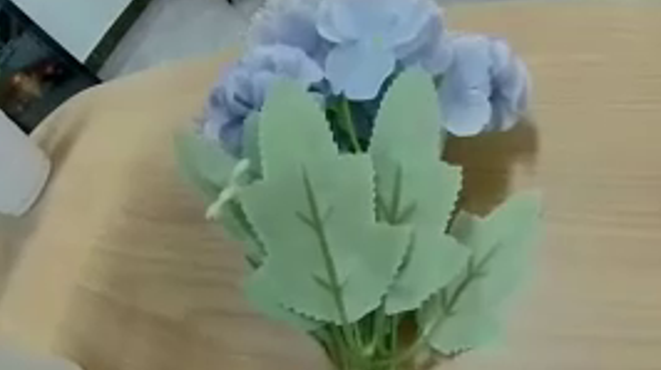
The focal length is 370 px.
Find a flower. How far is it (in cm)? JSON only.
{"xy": [257, 70], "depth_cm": 12.2}
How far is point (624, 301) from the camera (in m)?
0.115
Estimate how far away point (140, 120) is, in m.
0.312
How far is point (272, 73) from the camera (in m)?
0.121
